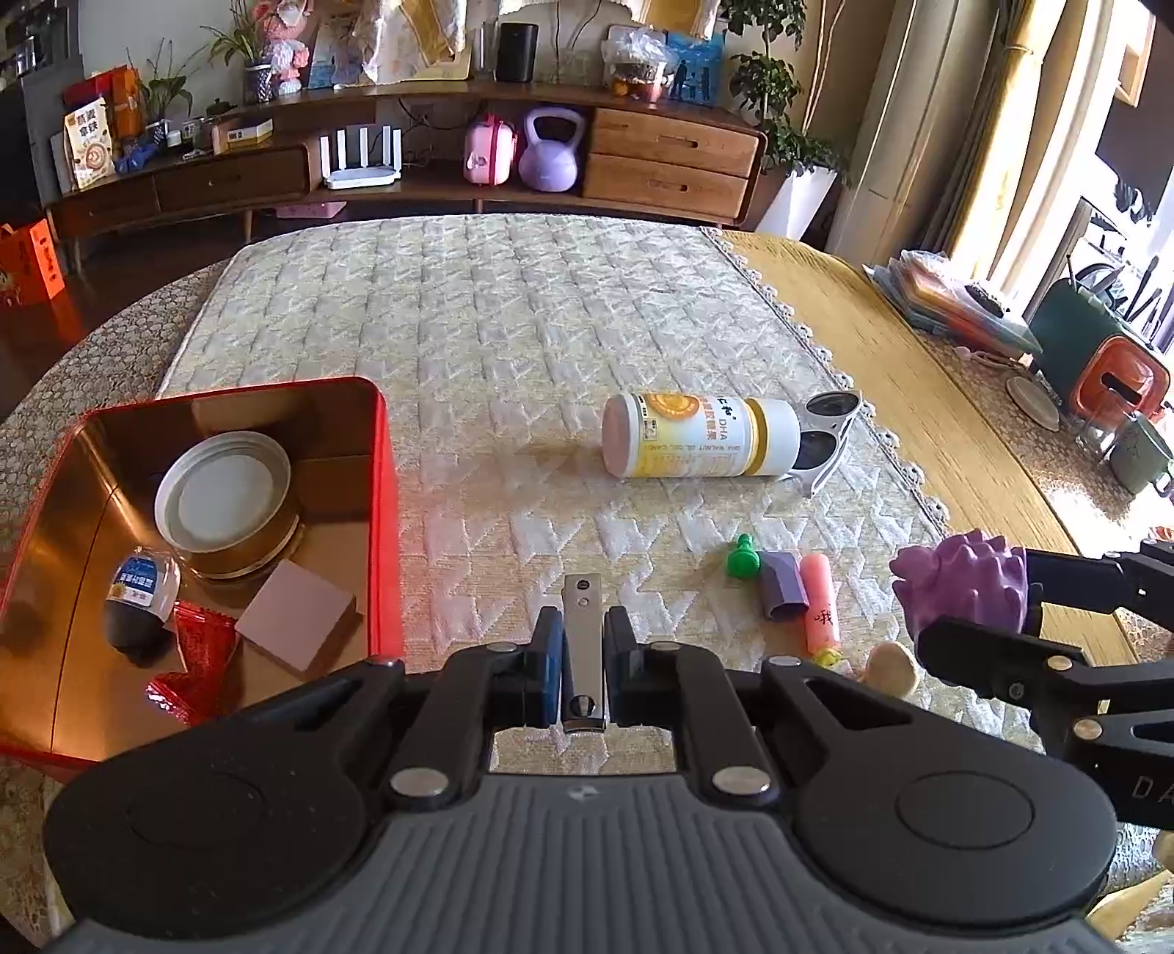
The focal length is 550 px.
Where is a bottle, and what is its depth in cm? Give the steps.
Position in the image: (654, 435)
Edge pixels: (700, 395), (700, 475)
Size in the image = 475 − 395 = 80 px
Actual size ≈ 4.2 cm
Distance = focal length × actual size ÷ size in the image = 550 × 4.2 ÷ 80 = 28.9 cm
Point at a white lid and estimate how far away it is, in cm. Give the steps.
Position in the image: (780, 415)
Edge pixels: (775, 399), (778, 476)
Size in the image = √((778 − 775)² + (476 − 399)²) = 77 px
Actual size ≈ 4.3 cm
Distance = focal length × actual size ÷ size in the image = 550 × 4.3 ÷ 77 = 30.7 cm
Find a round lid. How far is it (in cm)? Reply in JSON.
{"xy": [221, 492], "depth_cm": 22.5}
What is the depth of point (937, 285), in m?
0.52
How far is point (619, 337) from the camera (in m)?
0.40
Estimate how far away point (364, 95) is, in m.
1.20
